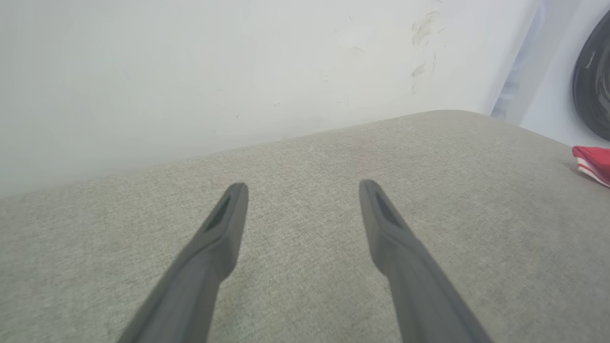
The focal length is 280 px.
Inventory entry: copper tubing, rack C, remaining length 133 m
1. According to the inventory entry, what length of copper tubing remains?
133 m
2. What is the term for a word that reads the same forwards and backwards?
Such a word is called a palindrome.
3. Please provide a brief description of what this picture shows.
Two grey gripper fingers extend over a speckled grey surface in front of a pale wall, with a red and white item and part of a dark ring-shaped object at the right edge.
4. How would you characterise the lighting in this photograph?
Bright and fairly even
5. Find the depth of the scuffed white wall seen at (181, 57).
373 mm
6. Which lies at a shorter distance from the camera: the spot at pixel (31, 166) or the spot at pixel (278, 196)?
the spot at pixel (278, 196)
